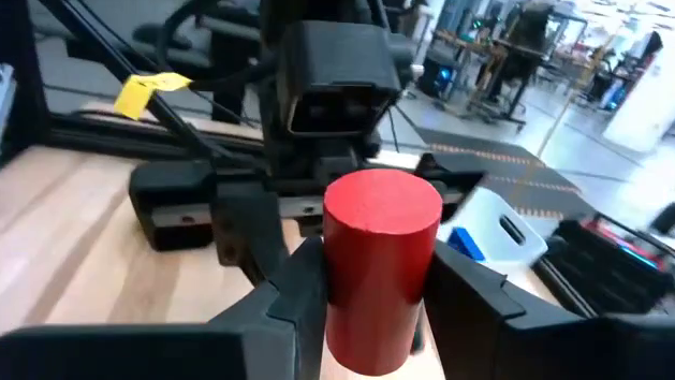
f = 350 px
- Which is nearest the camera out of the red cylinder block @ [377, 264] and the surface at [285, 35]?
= red cylinder block @ [377, 264]
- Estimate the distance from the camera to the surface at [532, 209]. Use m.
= 2.87
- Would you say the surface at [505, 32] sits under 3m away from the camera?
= no
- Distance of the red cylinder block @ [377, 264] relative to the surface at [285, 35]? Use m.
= 0.11
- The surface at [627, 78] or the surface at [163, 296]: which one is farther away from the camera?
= surface at [627, 78]
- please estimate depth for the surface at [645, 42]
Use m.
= 4.22
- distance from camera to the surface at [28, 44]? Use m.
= 0.43
